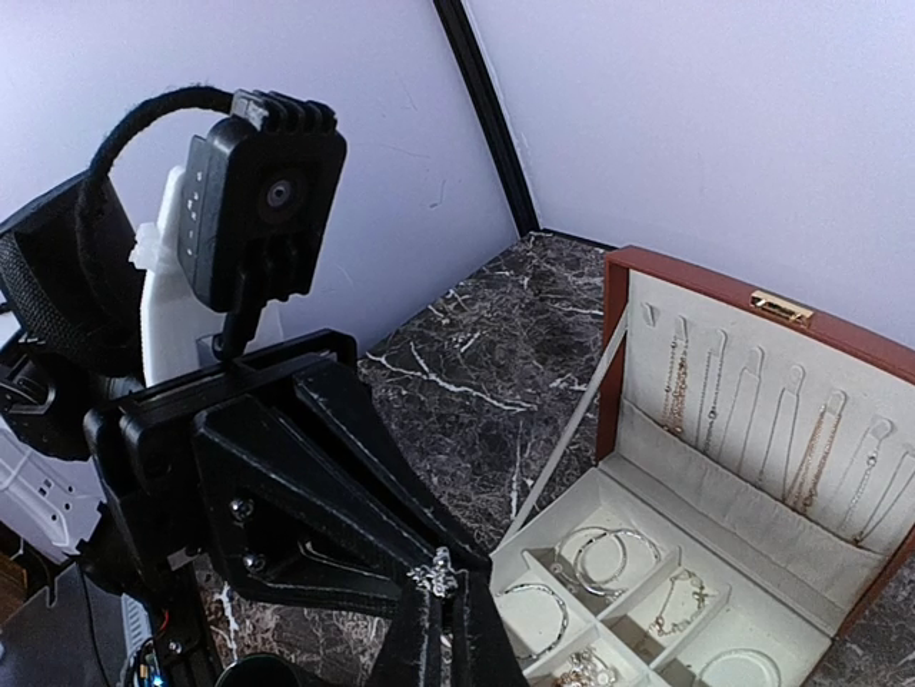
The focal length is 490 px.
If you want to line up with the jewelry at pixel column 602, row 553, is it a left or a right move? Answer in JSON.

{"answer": "right"}

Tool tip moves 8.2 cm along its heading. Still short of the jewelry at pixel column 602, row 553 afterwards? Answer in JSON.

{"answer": true}

